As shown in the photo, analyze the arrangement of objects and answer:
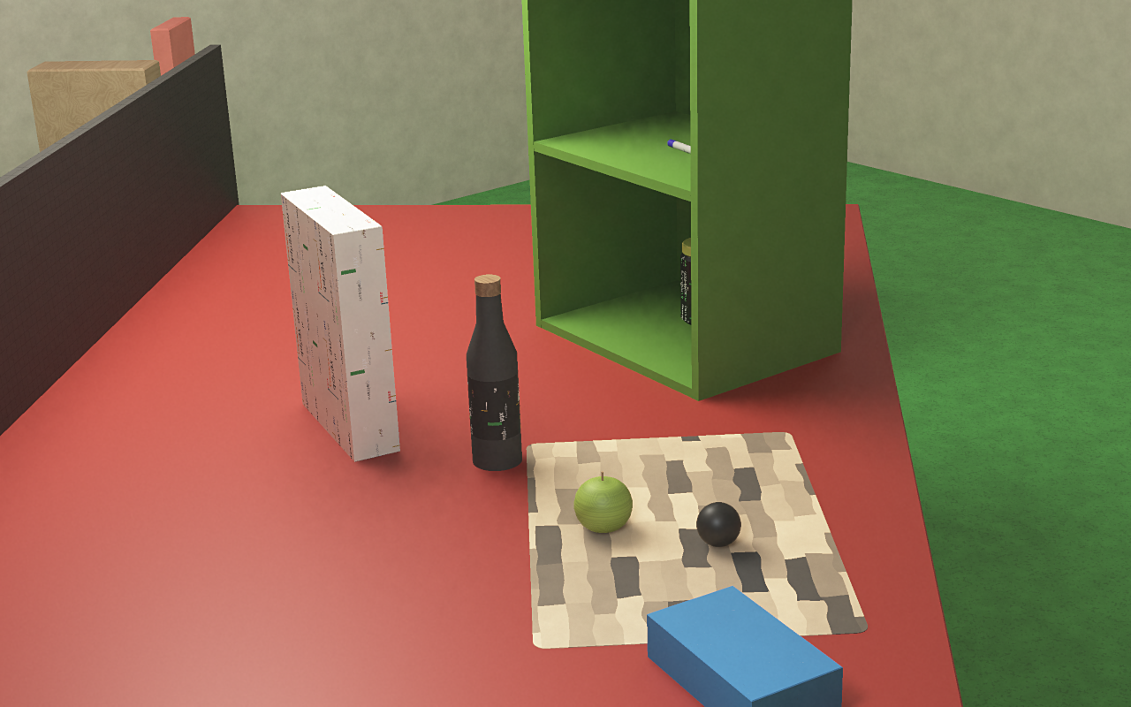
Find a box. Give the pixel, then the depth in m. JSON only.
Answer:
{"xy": [342, 320], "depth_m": 1.869}

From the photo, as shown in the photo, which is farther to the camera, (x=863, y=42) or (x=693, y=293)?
(x=863, y=42)

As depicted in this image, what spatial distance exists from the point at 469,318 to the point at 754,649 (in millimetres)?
1044

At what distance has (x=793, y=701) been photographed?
1388mm

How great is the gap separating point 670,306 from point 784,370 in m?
0.27

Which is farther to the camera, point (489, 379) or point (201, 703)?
point (489, 379)

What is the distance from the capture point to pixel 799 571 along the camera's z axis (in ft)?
5.43

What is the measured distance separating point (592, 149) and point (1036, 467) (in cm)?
170.7

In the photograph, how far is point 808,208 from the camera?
209.0 centimetres

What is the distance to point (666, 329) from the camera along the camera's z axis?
2277mm

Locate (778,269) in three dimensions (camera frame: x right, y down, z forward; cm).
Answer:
(27.8, -10.9, 209.1)

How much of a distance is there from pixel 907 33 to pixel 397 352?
3.65 metres

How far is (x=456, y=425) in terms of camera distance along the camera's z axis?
202.6 cm

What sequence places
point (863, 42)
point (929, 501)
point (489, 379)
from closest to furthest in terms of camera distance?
point (489, 379)
point (929, 501)
point (863, 42)

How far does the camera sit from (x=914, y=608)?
5.194ft

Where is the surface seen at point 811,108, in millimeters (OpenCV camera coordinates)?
(313, -312, 2042)

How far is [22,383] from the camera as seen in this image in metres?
2.10

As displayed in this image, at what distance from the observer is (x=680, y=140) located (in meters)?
2.21
